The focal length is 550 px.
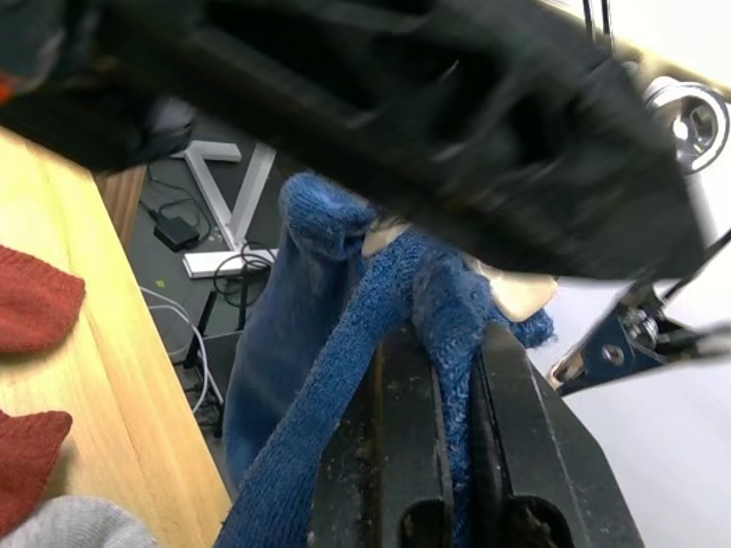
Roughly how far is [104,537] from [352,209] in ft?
0.588

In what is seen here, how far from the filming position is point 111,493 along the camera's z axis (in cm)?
23.7

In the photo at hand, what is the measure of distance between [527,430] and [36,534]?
0.221 meters

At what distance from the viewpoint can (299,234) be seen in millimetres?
142

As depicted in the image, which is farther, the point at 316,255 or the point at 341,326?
the point at 316,255

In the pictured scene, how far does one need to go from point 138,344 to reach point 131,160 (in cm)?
25.2

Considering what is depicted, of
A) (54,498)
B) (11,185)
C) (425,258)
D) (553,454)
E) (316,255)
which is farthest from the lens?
(11,185)

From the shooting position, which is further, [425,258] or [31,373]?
[31,373]

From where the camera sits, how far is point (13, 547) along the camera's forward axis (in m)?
0.206

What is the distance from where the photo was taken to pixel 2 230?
1.058ft

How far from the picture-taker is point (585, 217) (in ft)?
0.211

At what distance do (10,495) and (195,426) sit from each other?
3.21 inches

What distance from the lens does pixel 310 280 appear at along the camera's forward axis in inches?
5.92

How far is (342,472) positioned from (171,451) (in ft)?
0.741

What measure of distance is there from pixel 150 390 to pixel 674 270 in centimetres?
26.7

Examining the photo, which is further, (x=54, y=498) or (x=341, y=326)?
(x=54, y=498)

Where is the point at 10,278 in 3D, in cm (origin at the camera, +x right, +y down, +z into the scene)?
(-18.7, 0.2, 29.2)

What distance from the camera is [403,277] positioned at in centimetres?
10.3

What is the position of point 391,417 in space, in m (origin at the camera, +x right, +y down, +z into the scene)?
(0.003, 0.018, 0.067)

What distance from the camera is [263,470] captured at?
9.6 cm

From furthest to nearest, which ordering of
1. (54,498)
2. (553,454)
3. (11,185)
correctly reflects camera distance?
1. (11,185)
2. (54,498)
3. (553,454)

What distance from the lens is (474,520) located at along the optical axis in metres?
0.064

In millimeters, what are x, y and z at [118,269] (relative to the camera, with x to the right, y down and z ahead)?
(-149, -3, 334)
